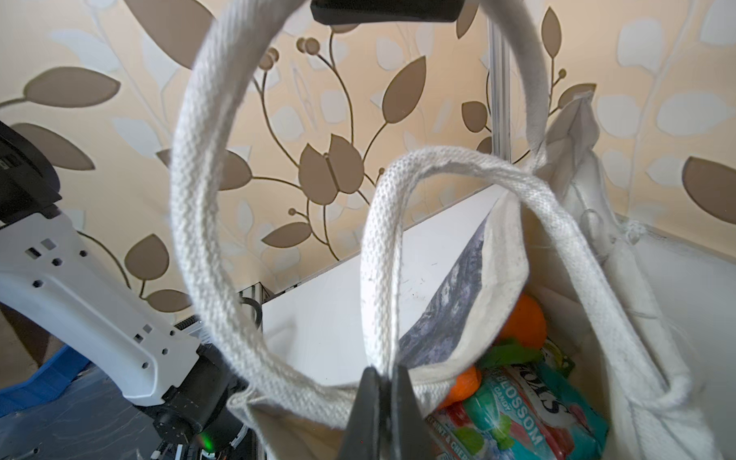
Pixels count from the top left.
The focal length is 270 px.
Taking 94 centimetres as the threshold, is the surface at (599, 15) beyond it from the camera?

no

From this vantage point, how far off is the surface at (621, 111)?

~46 centimetres

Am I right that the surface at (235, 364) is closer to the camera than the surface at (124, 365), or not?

yes

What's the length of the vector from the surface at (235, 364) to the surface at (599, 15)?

~68 centimetres

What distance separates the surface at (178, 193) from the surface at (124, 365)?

~32 centimetres

